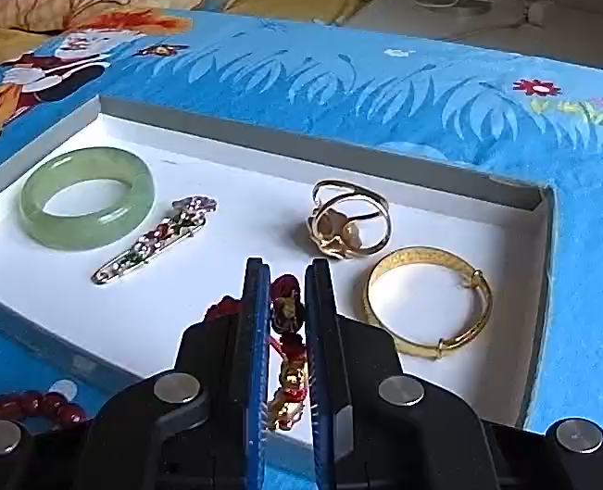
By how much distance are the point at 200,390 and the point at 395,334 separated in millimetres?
162

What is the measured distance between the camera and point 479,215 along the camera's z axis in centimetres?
29.5

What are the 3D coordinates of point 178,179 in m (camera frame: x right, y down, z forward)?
(-0.073, -0.038, 0.334)

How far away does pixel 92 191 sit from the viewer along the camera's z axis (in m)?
0.324

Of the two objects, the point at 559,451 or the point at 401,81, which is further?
the point at 401,81

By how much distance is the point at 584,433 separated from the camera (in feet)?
0.234

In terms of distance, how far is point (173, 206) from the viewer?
29.7 cm

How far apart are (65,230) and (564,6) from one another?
3.540 feet

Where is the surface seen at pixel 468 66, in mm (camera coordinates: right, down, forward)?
(143, -147, 453)

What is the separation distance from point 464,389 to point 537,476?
0.156 m

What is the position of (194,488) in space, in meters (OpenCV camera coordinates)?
(-0.014, 0.034, 0.072)

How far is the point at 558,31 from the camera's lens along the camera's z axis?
2.957 ft

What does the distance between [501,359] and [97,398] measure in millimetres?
168

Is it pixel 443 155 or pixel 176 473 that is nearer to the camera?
pixel 176 473

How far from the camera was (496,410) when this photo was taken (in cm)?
21.0

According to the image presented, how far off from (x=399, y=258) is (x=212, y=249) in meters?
0.093

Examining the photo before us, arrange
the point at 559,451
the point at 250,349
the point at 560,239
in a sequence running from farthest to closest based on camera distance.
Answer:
1. the point at 560,239
2. the point at 250,349
3. the point at 559,451

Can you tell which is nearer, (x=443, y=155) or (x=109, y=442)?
(x=109, y=442)

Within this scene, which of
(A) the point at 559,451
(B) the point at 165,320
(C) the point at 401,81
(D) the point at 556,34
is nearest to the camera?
(A) the point at 559,451

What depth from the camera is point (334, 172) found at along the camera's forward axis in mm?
316

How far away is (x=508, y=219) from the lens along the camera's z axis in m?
0.290

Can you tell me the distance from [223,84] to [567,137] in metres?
0.263

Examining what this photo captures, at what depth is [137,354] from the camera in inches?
9.46
